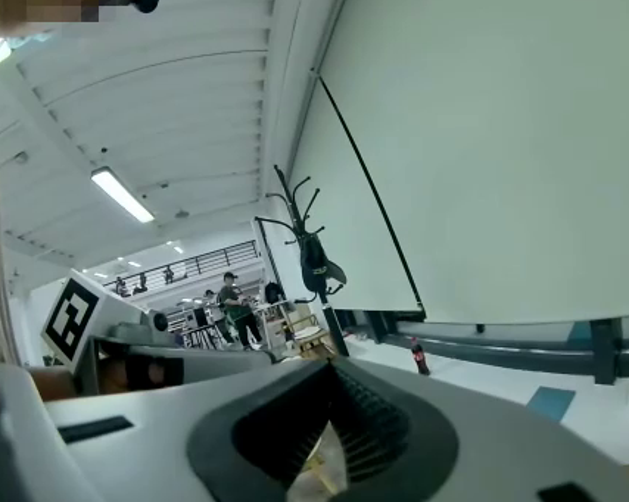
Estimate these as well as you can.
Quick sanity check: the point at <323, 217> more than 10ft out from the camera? no
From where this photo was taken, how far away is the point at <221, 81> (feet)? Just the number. 5.2
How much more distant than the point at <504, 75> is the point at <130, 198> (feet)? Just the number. 5.2
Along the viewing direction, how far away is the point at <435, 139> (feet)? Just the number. 2.5
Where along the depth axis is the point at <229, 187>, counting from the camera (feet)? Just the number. 10.7
